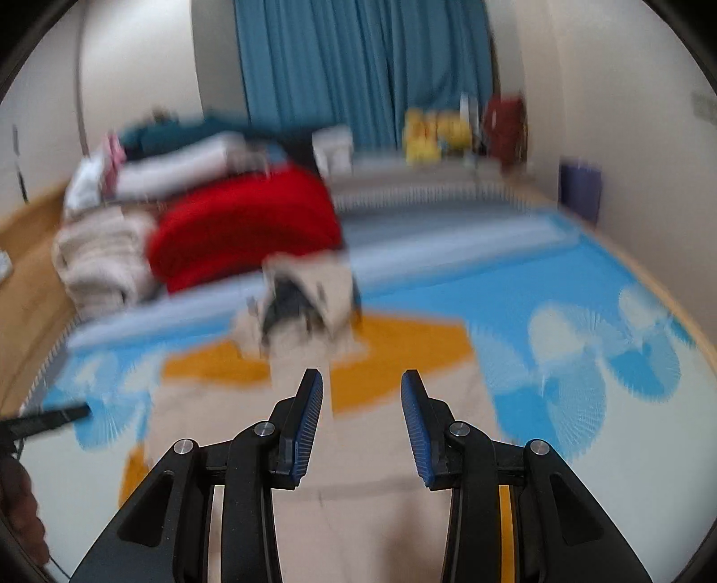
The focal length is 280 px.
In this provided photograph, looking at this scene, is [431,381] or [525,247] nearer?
[431,381]

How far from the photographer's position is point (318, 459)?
0.319 metres

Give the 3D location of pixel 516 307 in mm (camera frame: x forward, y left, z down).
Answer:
(506, -325, 12)

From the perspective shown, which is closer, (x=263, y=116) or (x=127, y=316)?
(x=127, y=316)

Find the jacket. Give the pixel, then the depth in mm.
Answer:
[386,431], 344 mm

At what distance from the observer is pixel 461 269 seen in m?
0.634

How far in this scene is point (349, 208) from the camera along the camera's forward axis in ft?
3.598

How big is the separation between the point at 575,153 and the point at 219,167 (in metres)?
1.497

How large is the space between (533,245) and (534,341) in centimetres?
37.6

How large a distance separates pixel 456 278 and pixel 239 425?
0.538 metres

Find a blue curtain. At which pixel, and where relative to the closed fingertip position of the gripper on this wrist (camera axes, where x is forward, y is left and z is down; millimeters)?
(358, 66), offset (1095, 10, -1477)

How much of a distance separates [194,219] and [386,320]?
51.7cm

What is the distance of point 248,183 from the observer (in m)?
0.657

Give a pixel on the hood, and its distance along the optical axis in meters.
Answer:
[309, 291], 0.548 meters

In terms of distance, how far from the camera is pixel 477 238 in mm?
725

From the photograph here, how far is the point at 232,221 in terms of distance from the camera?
0.594m

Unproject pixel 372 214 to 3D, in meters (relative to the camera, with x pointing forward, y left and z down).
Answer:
(1.013, -0.047, -0.335)

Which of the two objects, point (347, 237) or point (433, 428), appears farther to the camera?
point (347, 237)

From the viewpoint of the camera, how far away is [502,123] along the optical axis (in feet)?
3.085

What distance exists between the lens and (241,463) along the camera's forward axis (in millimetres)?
63
